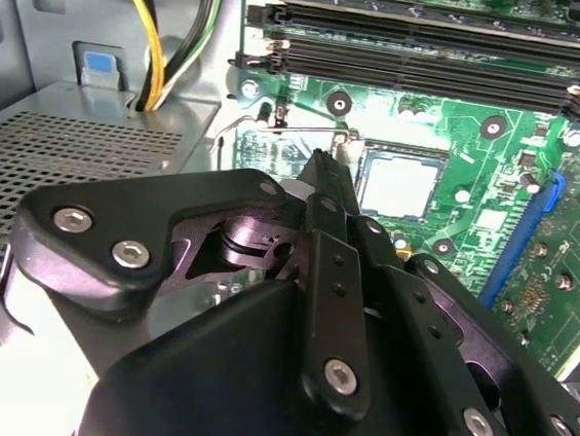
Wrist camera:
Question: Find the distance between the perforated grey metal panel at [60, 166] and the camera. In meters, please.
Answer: 0.144 m

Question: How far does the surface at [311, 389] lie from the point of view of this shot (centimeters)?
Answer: 6.1 cm

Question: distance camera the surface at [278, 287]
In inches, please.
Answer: 3.5 in

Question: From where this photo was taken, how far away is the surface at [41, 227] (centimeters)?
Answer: 6.7 cm

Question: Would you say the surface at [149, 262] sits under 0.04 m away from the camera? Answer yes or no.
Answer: no

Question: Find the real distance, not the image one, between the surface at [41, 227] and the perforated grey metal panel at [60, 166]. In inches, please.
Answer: 3.5 in

